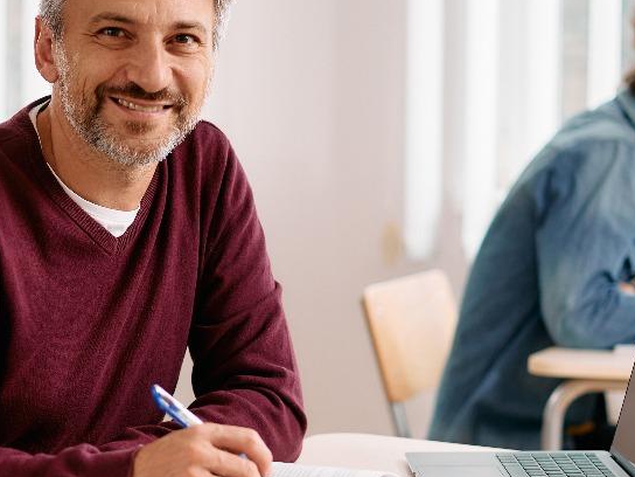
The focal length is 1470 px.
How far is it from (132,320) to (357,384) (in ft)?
6.01

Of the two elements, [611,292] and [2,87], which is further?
[2,87]

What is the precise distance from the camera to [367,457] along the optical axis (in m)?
1.63

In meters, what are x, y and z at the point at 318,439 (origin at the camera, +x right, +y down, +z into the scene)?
(0.00, 0.24, 1.77)

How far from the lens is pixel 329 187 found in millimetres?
3349

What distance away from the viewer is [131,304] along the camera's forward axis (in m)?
1.59

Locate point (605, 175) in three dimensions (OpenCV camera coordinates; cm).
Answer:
(48, -10, 253)

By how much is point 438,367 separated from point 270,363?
1.02m

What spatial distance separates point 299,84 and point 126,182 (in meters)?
1.77

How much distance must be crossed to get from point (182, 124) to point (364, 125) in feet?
5.58

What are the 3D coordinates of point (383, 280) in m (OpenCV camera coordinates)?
(0.15, 0.09, 3.36)

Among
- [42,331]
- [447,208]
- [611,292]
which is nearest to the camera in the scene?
[42,331]

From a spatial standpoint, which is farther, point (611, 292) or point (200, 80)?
point (611, 292)

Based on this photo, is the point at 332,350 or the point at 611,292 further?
the point at 332,350

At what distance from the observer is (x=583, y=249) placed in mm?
2483

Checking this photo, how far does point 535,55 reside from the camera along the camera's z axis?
3.28m

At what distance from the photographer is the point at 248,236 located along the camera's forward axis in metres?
1.75

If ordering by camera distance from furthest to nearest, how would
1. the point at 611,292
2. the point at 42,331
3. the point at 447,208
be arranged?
the point at 447,208 > the point at 611,292 > the point at 42,331

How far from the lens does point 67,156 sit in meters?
1.60

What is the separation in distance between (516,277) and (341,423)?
37.8 inches

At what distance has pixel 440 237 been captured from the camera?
10.9ft

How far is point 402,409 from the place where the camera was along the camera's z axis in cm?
247

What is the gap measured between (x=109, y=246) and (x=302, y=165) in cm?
179
